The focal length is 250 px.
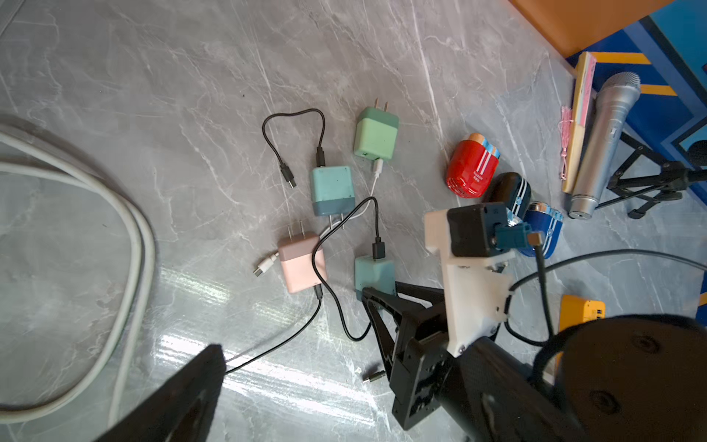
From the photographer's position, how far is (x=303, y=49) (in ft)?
0.875

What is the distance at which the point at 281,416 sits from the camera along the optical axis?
0.842ft

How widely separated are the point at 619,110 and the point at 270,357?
590 millimetres

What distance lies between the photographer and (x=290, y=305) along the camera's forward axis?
260 mm

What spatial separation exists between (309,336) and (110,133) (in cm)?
25.5

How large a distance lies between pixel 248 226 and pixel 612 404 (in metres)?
0.254

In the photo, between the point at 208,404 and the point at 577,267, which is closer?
the point at 208,404

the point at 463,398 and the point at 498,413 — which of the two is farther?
the point at 463,398

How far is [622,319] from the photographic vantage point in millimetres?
98

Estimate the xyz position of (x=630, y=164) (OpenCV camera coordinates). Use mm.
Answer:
(450, -78, 390)

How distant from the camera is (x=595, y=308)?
14.54 inches

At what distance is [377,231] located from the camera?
28.9 centimetres

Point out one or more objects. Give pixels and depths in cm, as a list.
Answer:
- pink charger [302, 264]: 23.5 cm
- loose connector [372, 378]: 28.5 cm

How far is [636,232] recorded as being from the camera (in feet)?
1.501

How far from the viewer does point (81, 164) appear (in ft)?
0.681

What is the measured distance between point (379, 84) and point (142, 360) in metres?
0.354

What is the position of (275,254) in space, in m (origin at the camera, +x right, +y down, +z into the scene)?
(-0.071, 0.035, 0.251)
